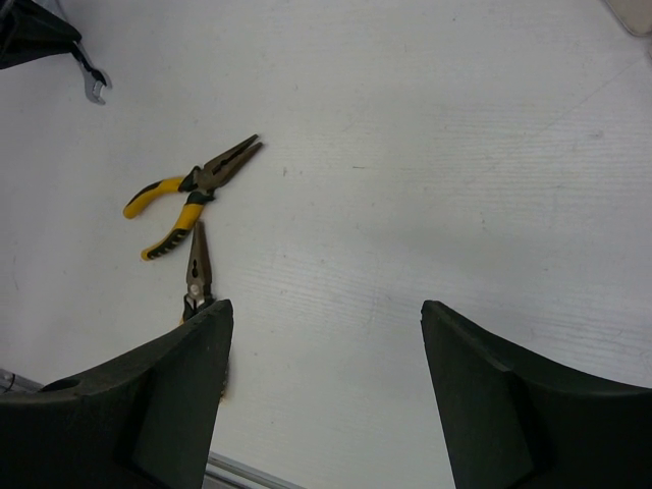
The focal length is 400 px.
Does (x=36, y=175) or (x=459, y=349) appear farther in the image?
(x=36, y=175)

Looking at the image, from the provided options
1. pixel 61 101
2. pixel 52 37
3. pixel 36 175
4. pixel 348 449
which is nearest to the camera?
pixel 348 449

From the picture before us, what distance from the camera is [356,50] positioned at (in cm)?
28.8

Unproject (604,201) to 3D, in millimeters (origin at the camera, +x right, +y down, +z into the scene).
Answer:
(162, -27, 235)

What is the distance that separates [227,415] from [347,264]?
18.9cm

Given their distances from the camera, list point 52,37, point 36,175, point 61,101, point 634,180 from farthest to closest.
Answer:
point 36,175 → point 61,101 → point 52,37 → point 634,180

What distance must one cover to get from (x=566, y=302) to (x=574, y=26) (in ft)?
0.540

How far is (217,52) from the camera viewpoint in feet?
1.102

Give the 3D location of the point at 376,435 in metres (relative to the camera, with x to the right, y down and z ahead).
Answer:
(0.035, 0.146, 0.309)

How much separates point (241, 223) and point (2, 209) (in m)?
0.353

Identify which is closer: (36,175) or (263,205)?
(263,205)

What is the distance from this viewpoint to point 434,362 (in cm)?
13.3

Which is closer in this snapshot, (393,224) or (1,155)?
(393,224)

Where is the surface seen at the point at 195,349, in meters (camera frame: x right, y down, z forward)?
(-0.037, 0.028, 0.108)

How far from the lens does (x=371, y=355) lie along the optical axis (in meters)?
0.304

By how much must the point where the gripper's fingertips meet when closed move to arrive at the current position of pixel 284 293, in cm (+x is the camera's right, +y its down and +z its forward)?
(-3.6, 1.5, 18.1)

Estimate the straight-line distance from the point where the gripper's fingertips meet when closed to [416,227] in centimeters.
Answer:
15.1

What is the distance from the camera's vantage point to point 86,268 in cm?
42.9

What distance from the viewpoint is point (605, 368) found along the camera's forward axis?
0.795 ft

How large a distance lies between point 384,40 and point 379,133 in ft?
0.212

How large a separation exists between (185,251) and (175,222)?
29 millimetres

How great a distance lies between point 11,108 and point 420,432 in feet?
1.802

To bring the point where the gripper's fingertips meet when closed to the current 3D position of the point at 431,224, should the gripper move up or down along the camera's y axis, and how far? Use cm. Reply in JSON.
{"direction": "up", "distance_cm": 3.9}

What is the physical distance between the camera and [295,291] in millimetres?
326

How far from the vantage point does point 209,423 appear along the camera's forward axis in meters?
0.120

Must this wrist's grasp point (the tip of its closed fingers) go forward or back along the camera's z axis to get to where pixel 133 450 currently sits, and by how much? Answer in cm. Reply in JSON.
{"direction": "back", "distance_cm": 7.4}

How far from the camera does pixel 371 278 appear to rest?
0.980ft
